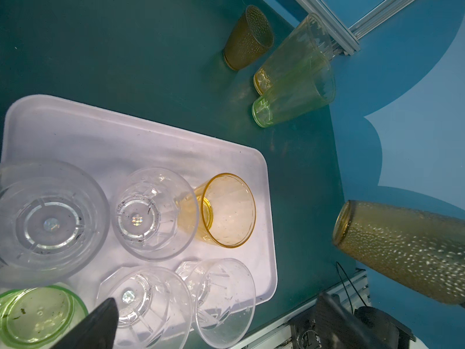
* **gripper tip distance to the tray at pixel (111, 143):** 22.6 cm
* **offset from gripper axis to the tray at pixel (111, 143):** left: 12.7 cm, then up: 2.9 cm
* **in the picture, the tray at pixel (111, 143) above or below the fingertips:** above
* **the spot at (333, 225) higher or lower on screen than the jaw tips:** higher
